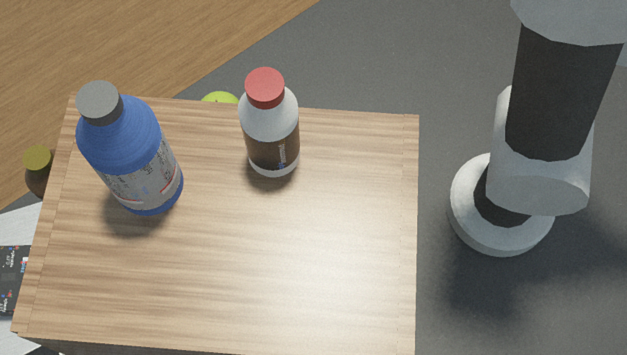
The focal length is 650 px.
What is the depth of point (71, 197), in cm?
59.0
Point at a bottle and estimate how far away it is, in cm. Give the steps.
Position in the image: (127, 149)
Edge pixels: (95, 170), (158, 122)
Apparent size = √((158 - 95)² + (170 - 122)²) = 79 px
Real size ≈ 6.0 cm
Depth = focal length × real size / apparent size = 650 × 6.0 / 79 = 49.4 cm
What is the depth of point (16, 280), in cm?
75.6
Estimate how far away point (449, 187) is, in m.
0.82
